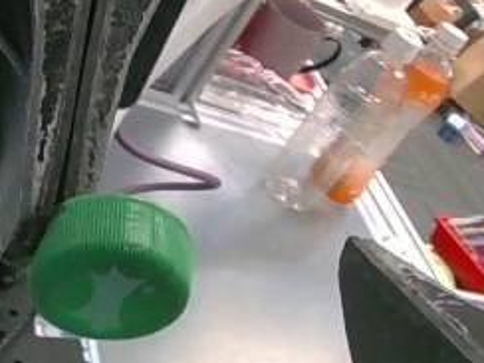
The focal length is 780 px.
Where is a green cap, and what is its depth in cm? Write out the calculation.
Pixel: (108, 274)
Edge pixels: (30, 265), (191, 265)
Span in the image = 191 - 30 = 161 px
Actual span ~ 2.8 cm
Distance from the camera = focal length * actual span / span in the image = 780 * 2.8 / 161 = 13.6 cm
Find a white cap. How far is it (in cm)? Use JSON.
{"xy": [403, 44], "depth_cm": 71.7}
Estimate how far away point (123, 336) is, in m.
0.14
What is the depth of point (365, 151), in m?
0.80
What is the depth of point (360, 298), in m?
0.13
